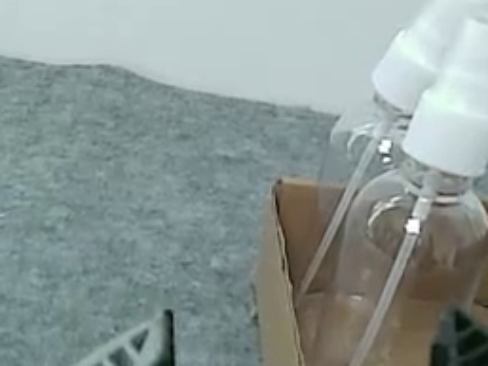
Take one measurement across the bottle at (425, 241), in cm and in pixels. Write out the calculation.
Real size ~ 4.2 cm
Endpoints: (346, 214), (485, 263)
Apparent size = sqrt((485 - 346)**2 + (263 - 214)**2) = 147 px
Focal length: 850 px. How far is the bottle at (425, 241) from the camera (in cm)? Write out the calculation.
Depth = focal length * real size / apparent size = 850 * 4.2 / 147 = 24.3 cm
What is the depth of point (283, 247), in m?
0.296
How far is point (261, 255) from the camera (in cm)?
33.9
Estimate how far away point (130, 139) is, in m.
0.424
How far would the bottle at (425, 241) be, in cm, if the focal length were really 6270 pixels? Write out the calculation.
Depth = focal length * real size / apparent size = 6270 * 4.2 / 147 = 179.1 cm
